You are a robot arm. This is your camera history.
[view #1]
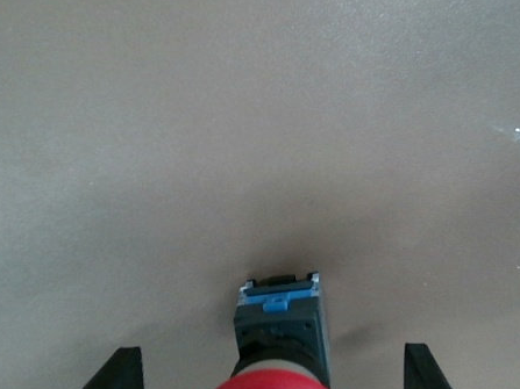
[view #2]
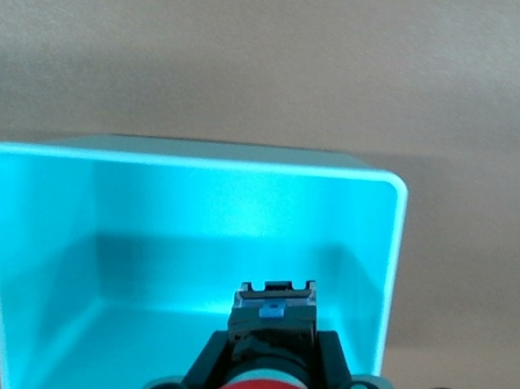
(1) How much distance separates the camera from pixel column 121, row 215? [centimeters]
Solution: 23.7 cm.
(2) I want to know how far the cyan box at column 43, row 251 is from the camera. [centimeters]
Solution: 19.8 cm.
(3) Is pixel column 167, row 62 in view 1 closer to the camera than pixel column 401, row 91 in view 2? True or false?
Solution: True.
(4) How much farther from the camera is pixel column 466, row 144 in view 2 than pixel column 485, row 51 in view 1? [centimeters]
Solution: 6.0 cm.
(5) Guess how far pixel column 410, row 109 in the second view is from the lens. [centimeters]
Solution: 21.5 cm.
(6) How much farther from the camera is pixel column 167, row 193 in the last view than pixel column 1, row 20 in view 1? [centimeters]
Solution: 6.0 cm.
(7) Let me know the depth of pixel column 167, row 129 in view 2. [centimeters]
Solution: 22.4 cm.
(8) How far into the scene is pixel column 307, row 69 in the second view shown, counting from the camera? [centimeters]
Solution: 21.2 cm.
